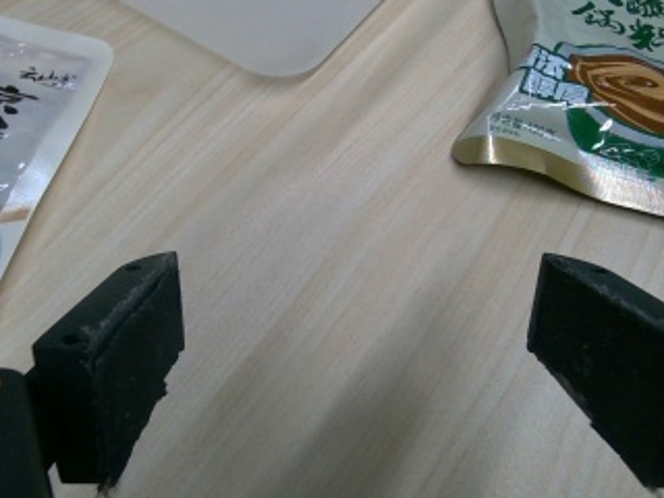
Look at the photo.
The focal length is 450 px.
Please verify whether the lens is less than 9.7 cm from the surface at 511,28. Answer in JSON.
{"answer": false}
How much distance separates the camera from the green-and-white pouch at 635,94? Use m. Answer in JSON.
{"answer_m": 0.169}
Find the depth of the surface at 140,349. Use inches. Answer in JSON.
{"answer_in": 3.0}
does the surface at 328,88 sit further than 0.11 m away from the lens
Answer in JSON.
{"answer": true}
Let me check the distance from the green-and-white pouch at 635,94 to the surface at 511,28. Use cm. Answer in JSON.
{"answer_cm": 5.6}
